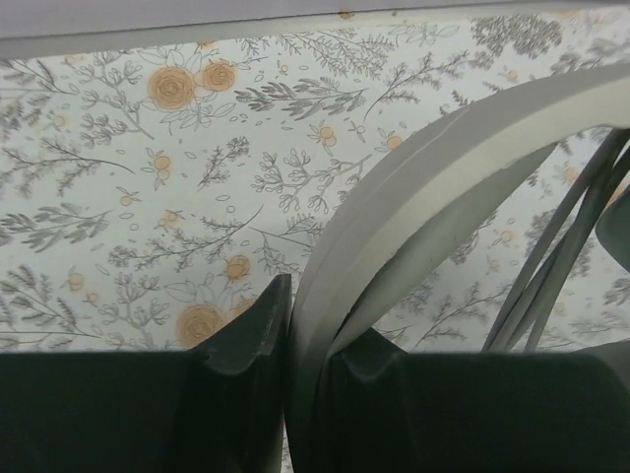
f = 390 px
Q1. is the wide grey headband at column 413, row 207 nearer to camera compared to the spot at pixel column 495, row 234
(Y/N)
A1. Y

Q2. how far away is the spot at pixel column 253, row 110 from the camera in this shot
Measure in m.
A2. Around 0.326 metres.

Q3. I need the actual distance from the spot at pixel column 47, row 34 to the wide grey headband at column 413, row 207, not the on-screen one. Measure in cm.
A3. Roughly 39.7 centimetres.

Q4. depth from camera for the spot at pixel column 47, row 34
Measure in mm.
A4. Somewhere near 333 millimetres.

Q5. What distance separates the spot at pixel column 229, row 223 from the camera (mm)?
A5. 315 millimetres or so.

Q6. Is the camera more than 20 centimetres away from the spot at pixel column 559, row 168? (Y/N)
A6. Y

